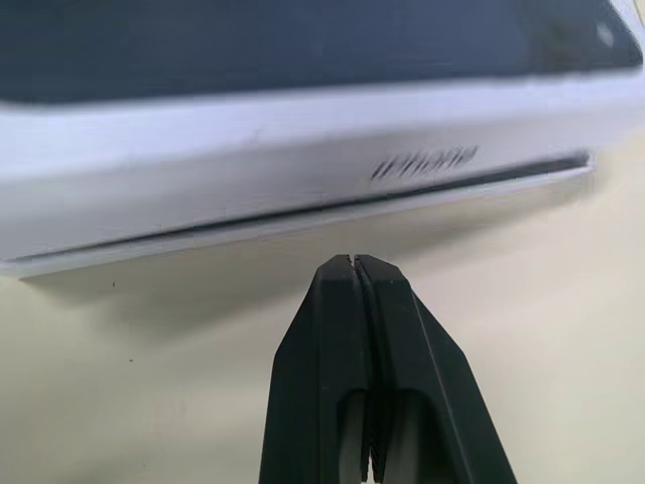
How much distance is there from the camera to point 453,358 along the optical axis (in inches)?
2.53

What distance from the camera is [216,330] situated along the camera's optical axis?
10.8 cm

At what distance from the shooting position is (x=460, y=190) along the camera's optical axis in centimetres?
14.0

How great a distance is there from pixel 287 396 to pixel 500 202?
119 mm

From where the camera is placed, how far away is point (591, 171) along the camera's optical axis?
164mm

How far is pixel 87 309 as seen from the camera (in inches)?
4.02

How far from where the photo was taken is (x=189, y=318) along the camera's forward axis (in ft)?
0.35

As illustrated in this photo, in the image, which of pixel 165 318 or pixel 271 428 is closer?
pixel 271 428

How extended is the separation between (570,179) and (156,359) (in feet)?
0.54

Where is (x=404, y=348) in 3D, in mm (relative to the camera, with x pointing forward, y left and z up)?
(63, -14, -17)

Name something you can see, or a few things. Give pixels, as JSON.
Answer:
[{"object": "white box", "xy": [294, 173]}]

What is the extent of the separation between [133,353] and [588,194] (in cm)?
17.7

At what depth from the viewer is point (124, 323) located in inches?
4.07

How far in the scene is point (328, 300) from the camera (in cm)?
7.0

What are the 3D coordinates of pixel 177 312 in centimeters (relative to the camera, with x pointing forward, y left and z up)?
(10.7, 3.7, -1.9)

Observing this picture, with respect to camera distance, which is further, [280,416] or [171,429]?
[171,429]

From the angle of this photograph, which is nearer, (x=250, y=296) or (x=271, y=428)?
(x=271, y=428)

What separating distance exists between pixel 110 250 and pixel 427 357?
8.5 cm
